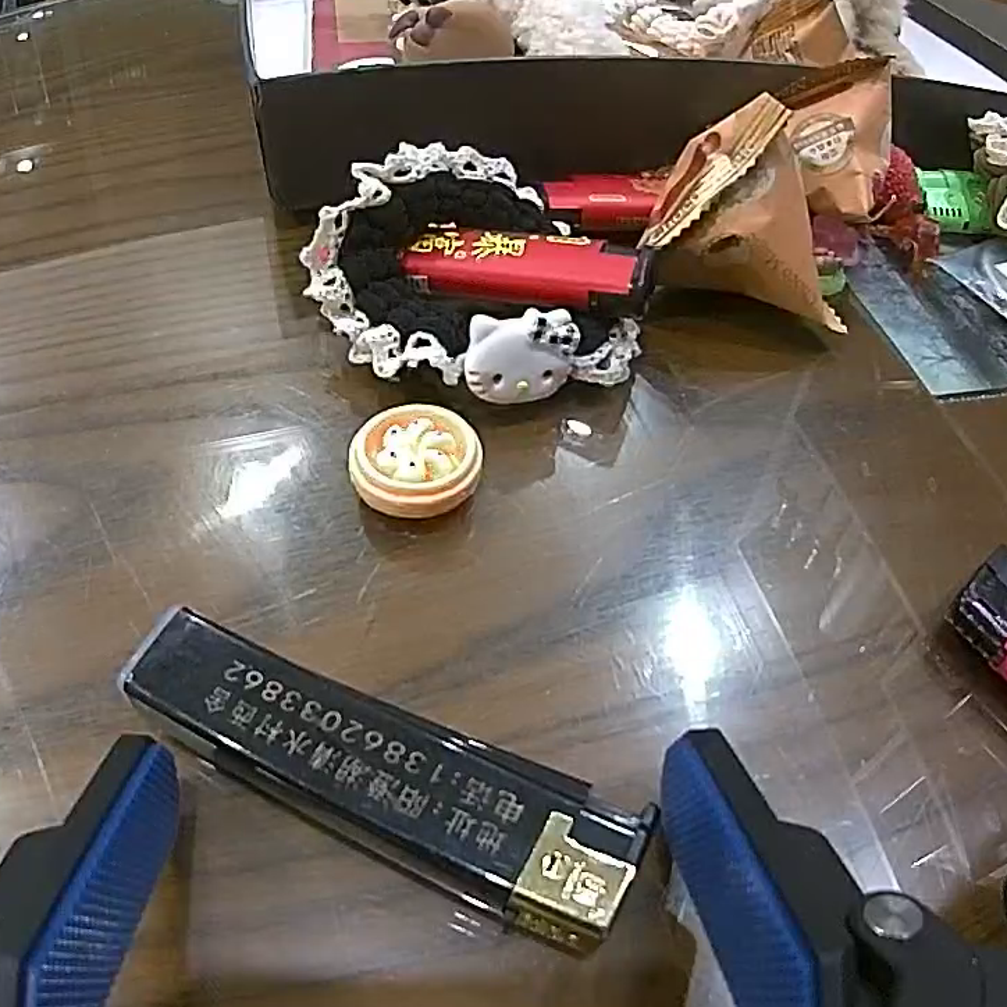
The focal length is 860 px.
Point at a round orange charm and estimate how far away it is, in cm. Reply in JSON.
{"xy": [413, 462], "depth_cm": 15.6}
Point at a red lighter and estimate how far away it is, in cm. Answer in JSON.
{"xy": [522, 271], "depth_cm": 17.3}
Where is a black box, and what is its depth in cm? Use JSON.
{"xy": [515, 100], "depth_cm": 20.3}
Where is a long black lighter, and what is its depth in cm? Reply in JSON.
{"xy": [390, 785], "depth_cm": 11.2}
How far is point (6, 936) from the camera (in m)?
0.070
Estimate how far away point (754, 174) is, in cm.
17.1
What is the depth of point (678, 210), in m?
0.180
